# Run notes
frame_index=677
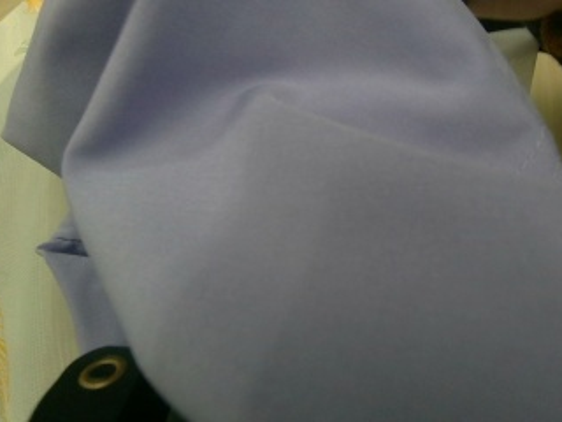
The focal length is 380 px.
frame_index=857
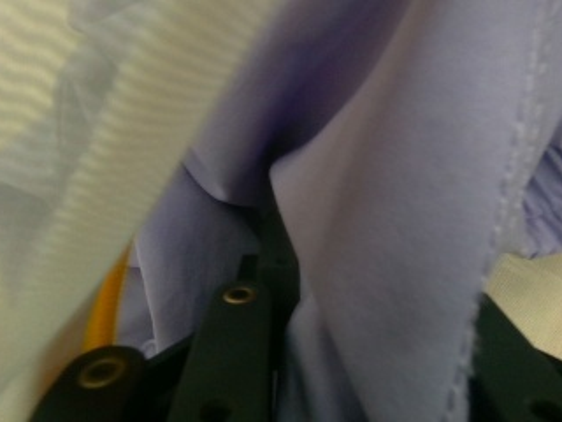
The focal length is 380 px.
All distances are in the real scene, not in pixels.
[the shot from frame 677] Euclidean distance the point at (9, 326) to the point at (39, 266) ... 3.5 cm.
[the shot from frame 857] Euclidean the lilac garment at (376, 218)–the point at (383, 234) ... 0.3 cm.
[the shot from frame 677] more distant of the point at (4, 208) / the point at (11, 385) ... The point at (4, 208).
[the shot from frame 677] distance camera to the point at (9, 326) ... 21.4 cm.
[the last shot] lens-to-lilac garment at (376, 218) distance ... 6.1 cm.
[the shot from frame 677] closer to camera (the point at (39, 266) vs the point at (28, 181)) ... The point at (39, 266).
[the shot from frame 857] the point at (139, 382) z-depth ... 6.0 cm.
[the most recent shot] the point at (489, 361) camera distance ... 5.8 cm.
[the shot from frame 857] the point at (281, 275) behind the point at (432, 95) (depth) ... 2.5 cm.
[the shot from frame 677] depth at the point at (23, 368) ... 20.1 cm.
